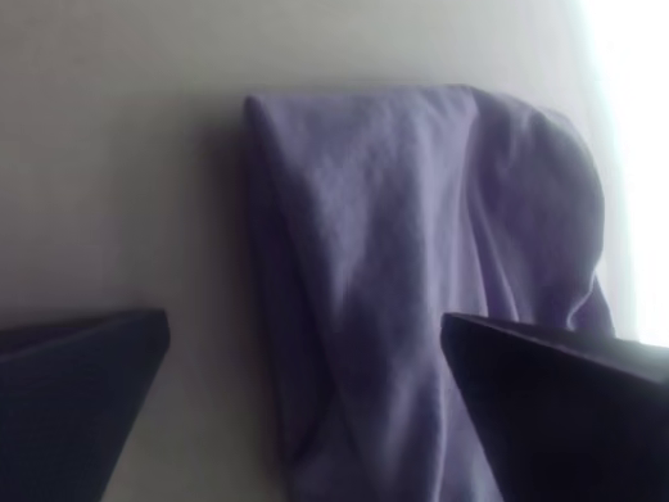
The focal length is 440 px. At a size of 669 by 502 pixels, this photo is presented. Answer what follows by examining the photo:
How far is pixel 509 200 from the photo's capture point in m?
0.15

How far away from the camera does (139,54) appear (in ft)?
0.36

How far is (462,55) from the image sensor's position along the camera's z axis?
0.20 meters

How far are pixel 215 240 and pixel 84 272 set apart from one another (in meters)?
0.04

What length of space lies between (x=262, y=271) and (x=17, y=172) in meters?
0.07

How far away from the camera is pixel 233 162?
0.13 m

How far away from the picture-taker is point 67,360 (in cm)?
6.3

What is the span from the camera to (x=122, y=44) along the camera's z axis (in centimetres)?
10.5

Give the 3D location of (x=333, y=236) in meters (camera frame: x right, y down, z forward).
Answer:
(0.000, -0.003, 0.102)

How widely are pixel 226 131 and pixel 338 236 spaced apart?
0.172ft

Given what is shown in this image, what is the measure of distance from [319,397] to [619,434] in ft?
0.31

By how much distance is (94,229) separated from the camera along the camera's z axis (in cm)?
10.4

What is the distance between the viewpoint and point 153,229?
4.49 inches

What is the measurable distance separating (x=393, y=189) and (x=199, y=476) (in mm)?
104

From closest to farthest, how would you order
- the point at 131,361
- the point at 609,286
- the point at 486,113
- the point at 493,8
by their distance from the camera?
the point at 131,361
the point at 486,113
the point at 493,8
the point at 609,286

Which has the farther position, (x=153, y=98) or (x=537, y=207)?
(x=537, y=207)

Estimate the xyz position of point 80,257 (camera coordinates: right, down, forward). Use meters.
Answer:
(-0.066, 0.003, 0.101)

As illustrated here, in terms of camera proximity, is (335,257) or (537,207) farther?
(537,207)

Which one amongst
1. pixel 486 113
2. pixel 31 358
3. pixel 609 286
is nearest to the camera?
pixel 31 358

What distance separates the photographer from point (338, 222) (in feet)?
0.34

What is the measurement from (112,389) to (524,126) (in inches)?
6.36

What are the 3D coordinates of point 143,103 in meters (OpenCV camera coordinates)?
(-0.054, -0.041, 0.111)
